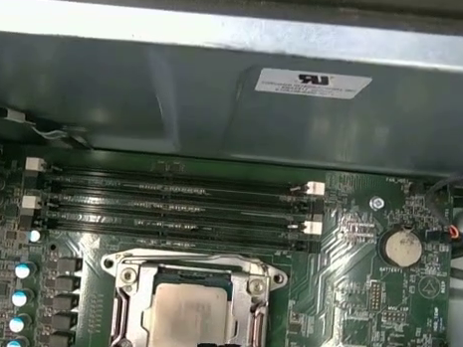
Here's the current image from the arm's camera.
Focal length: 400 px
If the image centre were the origin and the x-axis pointed left, would the coin battery seen at (400, 248)'s x value be positive or negative?
negative
Suppose a camera move to centre the silvery cpu cover seen at (125, 310) is too large. Which side of centre will the silvery cpu cover seen at (125, 310) end up on, left or right?
right
Which way should the silvery cpu cover seen at (125, 310) slide to reach the farther side edge of the photo, right or left?
right
